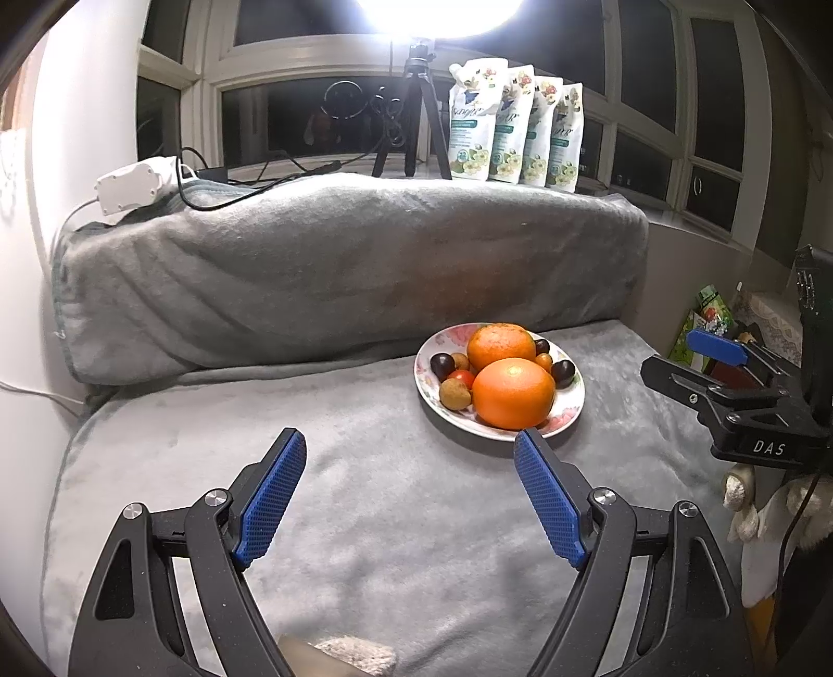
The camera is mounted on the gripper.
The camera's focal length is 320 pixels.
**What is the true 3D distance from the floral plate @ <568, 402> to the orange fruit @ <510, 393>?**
around 84 mm

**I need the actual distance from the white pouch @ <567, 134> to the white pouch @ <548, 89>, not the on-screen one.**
around 94 mm

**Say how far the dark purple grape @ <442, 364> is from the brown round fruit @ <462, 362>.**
around 27 mm

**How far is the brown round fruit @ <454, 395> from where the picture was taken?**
around 272 mm

